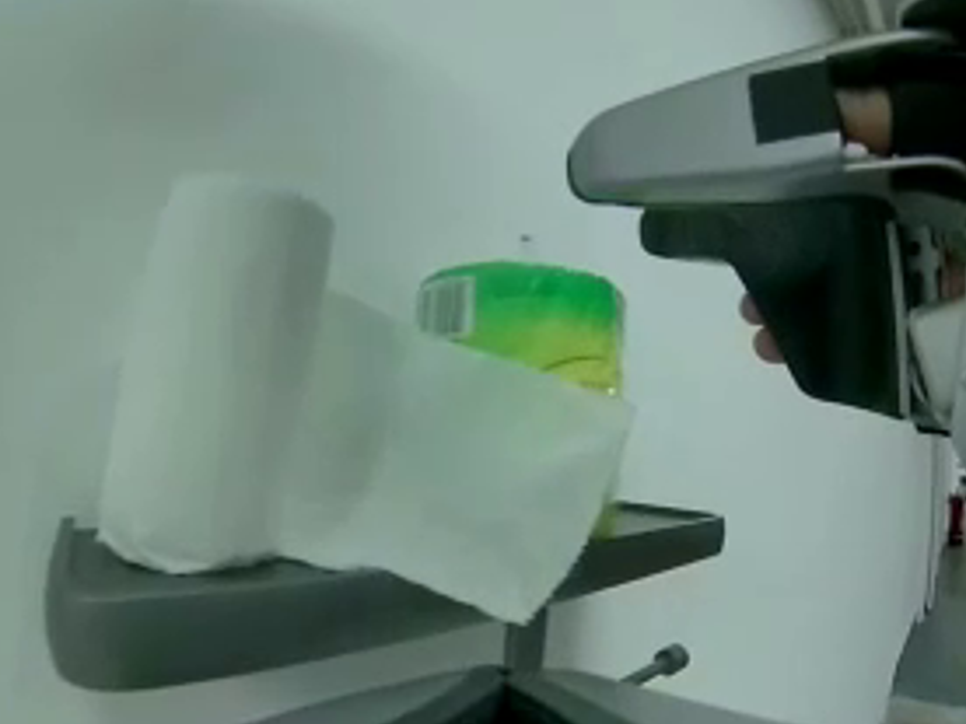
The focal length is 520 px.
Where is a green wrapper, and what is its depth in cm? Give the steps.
Position in the image: (519, 313)
Endpoints: (427, 277), (623, 343)
Size in pixels = √((623 − 427)² + (343 − 277)²) = 207 px
Real size ≈ 7.9 cm
Depth = focal length × real size / size in pixels = 520 × 7.9 / 207 = 19.8 cm
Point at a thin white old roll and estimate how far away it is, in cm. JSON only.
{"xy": [208, 379], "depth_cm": 11.9}
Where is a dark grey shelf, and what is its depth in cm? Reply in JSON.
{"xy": [187, 606], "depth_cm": 9.4}
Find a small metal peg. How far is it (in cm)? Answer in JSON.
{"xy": [663, 666], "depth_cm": 27.3}
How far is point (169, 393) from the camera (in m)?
0.116
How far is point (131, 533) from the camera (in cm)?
11.6
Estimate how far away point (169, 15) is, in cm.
16.1
